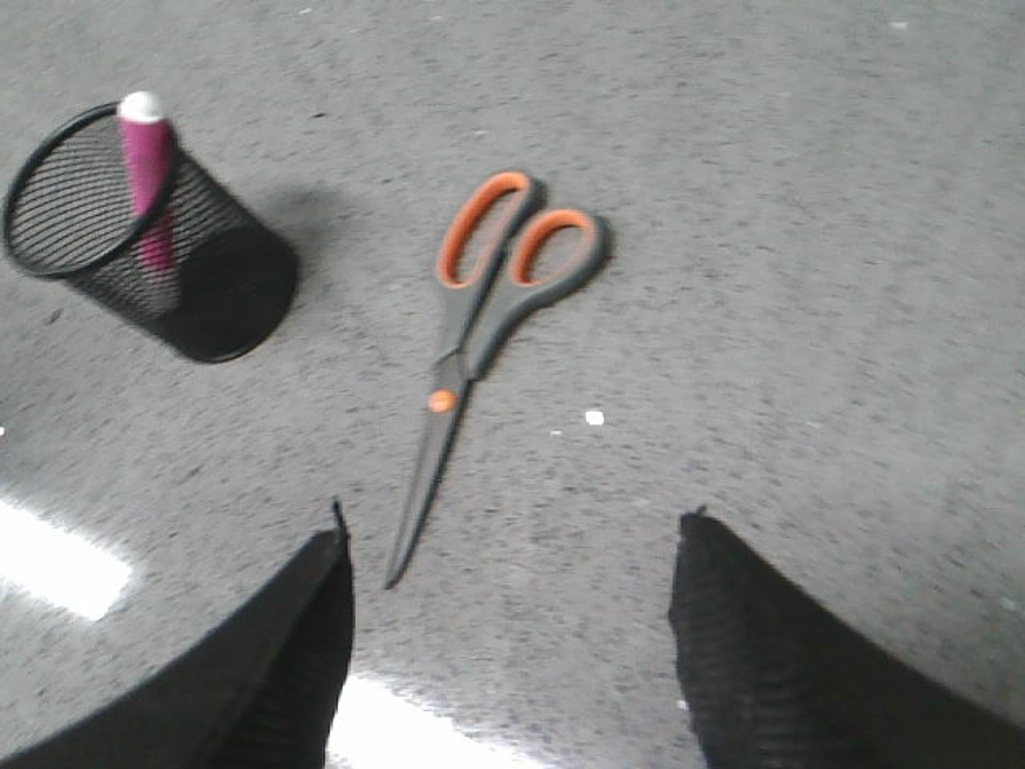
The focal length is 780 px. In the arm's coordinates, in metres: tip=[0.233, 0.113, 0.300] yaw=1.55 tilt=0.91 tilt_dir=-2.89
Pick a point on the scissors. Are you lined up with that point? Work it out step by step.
Scissors: pixel (489, 300)
Spot straight below the gripper: (706, 703)
Error right in the image ≈ -0.069 m
Error up in the image ≈ 0.169 m
Image right, in the arm's axes = (cos(yaw), sin(yaw)) = (cos(1.55), sin(1.55)) = (0.021, 1.000)
Image up, in the arm's axes = (-sin(yaw), cos(yaw)) = (-1.000, 0.021)
Move = error right · image right + error up · image up = -0.069 · (0.021, 1.000) + 0.169 · (-1.000, 0.021) = (-0.170, -0.065) m
Goal = tip + move = (0.233, 0.113) + (-0.170, -0.065) = (0.063, 0.048) m
Distance to move = √((-0.170)² + (-0.065)²) = 0.182 m
Lined up (within 0.02 m)? 0.182 ≥ 0.02, so no
